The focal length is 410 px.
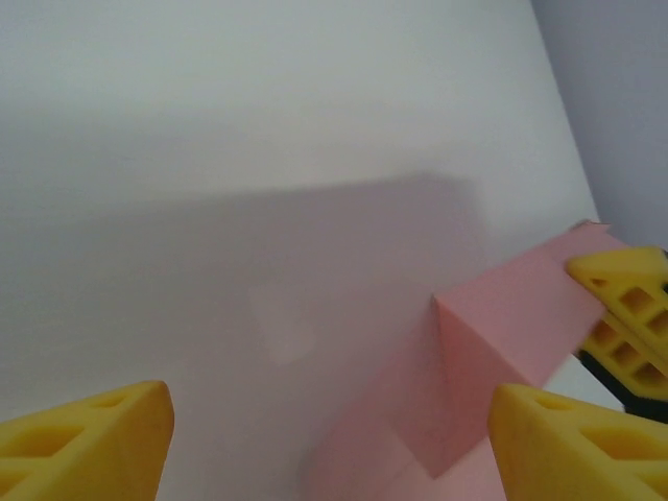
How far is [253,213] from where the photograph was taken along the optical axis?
193mm

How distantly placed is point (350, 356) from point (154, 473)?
0.139m

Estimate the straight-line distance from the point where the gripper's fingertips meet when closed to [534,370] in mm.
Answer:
66

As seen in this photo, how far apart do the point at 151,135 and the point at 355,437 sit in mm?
170

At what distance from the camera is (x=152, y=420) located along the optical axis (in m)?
0.083

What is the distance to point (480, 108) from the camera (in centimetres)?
42.5

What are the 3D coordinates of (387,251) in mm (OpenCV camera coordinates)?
(36, 0, 259)

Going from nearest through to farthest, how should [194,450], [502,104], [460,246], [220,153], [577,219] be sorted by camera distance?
1. [194,450]
2. [220,153]
3. [460,246]
4. [502,104]
5. [577,219]

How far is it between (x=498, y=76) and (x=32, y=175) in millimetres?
498

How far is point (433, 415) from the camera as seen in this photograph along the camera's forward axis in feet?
0.450

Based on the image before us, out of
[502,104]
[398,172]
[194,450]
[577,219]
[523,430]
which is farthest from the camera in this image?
[577,219]

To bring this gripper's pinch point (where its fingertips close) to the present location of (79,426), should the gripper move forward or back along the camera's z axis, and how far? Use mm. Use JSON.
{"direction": "back", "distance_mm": 24}

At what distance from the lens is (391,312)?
0.248 metres

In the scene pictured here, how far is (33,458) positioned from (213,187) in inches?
5.30

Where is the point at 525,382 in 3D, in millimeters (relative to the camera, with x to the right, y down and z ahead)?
(56, 38, 118)

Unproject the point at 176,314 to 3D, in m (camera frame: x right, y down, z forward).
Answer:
(-0.059, 0.025, 0.157)

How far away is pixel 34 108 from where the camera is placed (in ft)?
0.454

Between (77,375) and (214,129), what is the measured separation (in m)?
0.115

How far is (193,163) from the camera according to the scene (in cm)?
17.6

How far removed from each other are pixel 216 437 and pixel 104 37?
16.3 centimetres

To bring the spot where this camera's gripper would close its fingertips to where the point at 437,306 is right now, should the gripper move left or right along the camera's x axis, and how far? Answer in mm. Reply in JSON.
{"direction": "right", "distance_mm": 33}

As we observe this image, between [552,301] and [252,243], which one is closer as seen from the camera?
[552,301]

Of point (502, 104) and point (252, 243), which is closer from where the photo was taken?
point (252, 243)

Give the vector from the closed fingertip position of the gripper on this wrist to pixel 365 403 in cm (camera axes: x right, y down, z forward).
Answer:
(1.7, 4.6, 12.3)

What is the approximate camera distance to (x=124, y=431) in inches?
2.85

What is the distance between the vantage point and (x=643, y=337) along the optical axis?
0.172 metres

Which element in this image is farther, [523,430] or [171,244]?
[171,244]
